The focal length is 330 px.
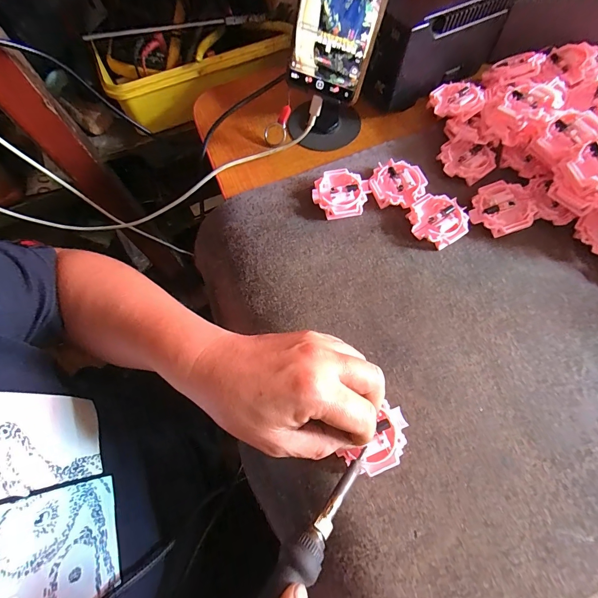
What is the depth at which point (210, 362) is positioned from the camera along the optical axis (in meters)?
0.219

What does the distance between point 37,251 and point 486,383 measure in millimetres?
392

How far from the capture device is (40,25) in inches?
18.90

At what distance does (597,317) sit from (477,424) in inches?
5.75

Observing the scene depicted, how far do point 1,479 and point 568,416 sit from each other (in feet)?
1.274

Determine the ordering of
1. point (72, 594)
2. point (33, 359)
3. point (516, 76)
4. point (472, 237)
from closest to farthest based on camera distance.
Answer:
1. point (72, 594)
2. point (33, 359)
3. point (472, 237)
4. point (516, 76)

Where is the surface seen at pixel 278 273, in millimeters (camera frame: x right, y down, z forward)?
(-20, -24, 307)

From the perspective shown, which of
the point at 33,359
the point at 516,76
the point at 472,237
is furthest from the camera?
the point at 516,76

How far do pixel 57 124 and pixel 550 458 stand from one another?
0.589 meters

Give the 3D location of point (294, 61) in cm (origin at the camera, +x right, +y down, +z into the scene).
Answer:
(-0.5, -22.8, 31.4)

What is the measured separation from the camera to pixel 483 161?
1.095 feet

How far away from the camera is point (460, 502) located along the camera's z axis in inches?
9.38

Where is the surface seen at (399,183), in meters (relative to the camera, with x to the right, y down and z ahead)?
(0.099, -0.114, 0.326)

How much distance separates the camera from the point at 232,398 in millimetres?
204

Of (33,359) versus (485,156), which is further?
(485,156)

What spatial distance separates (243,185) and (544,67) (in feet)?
1.196

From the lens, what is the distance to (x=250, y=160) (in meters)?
0.360

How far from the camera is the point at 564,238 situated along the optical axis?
0.311 metres

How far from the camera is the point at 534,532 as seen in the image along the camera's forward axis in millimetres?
231

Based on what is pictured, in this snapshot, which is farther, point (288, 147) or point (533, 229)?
point (288, 147)

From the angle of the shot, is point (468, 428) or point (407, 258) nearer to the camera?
point (468, 428)

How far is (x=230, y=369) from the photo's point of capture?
21.2 cm

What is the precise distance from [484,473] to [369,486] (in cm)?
8.5
